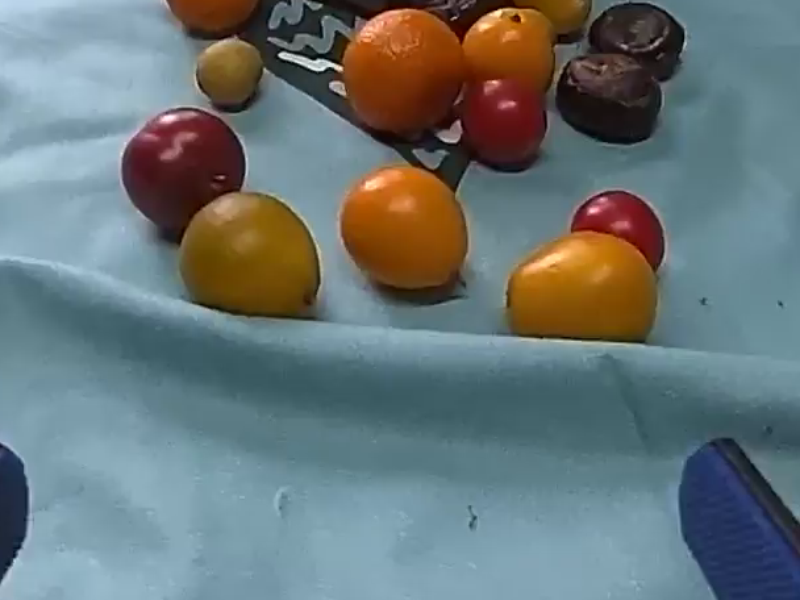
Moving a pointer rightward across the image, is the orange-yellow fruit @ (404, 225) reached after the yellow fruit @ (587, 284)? No.
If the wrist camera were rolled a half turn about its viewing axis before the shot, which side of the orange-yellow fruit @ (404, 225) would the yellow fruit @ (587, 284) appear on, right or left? Left.
